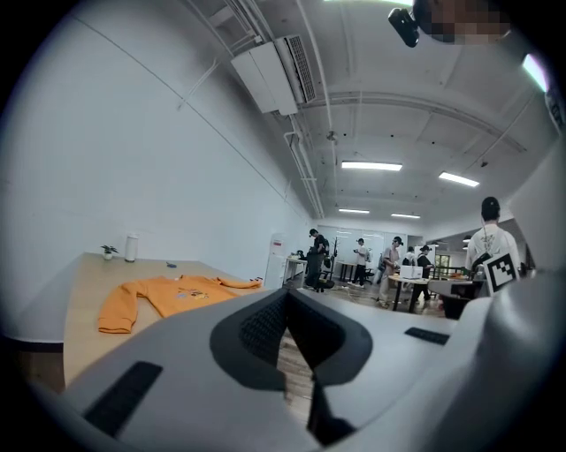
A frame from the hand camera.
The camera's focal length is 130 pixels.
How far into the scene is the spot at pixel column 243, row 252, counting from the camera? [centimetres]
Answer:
189.7 cm
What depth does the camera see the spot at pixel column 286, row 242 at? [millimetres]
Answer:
2743 mm
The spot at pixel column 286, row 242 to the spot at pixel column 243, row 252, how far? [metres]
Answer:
1.055 m
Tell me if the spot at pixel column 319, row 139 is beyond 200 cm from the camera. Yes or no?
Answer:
Yes
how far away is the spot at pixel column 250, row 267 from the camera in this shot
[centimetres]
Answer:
208.3 cm
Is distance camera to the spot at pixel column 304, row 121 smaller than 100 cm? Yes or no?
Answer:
No
